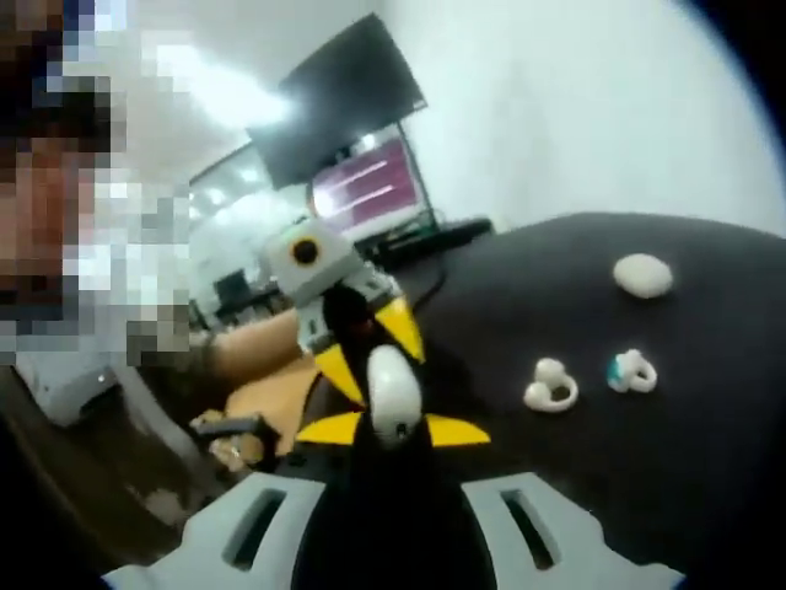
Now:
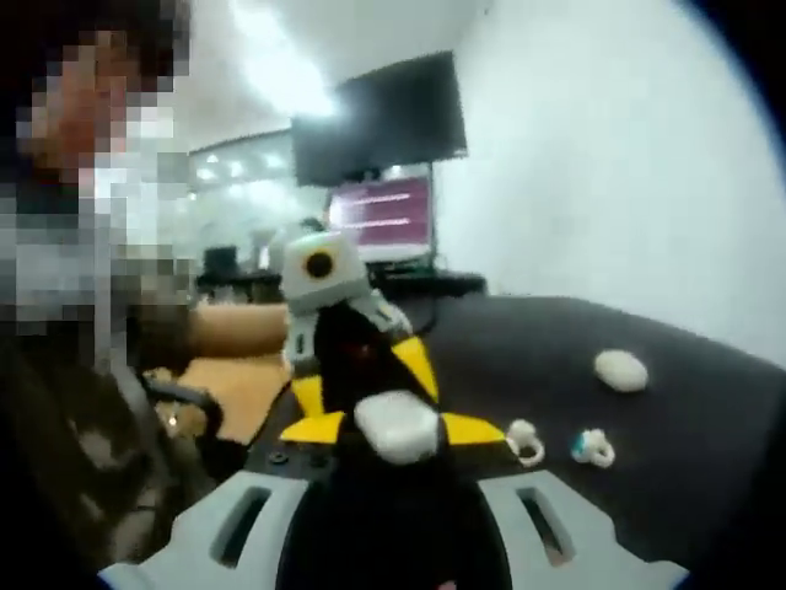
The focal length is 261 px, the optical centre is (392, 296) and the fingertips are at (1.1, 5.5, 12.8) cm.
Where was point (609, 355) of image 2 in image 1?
[628, 262]
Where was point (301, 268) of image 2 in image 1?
[289, 262]
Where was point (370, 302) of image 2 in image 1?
[361, 276]
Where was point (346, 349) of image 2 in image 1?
[354, 328]
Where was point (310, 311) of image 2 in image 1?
[312, 299]
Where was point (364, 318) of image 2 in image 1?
[356, 293]
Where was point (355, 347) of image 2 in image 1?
[360, 324]
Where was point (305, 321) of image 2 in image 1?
[311, 308]
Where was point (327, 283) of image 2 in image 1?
[317, 269]
